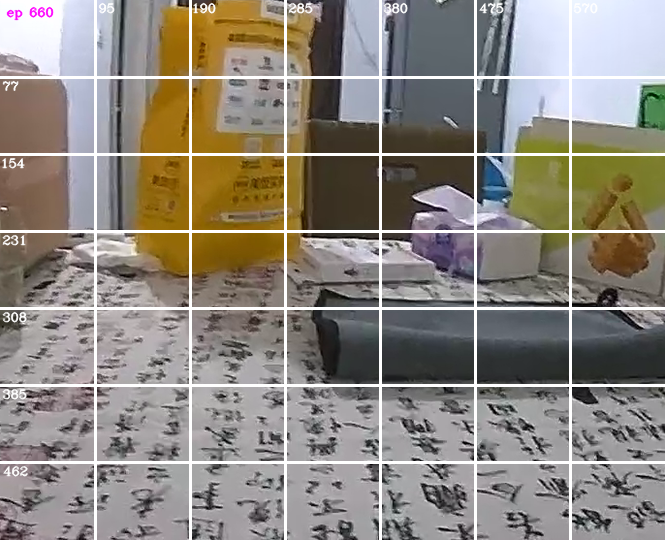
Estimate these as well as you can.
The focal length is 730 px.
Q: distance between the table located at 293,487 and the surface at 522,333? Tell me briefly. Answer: The distance is about 29.8 cm.
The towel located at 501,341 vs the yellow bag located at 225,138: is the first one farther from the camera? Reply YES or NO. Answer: NO
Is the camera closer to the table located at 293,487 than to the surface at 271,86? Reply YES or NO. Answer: YES
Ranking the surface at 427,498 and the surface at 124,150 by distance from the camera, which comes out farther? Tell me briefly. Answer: Looks like the surface at 124,150.
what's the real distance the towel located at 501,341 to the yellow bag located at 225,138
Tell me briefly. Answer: Roughly 41.1 cm in a straight line.
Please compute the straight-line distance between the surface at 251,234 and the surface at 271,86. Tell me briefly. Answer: The distance is about 17.2 cm.
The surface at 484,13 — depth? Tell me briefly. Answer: It's about 336.3 cm away.
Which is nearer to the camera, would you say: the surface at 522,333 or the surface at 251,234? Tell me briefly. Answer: Should be the surface at 522,333.
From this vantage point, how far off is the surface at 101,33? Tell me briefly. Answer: 347.3 cm.
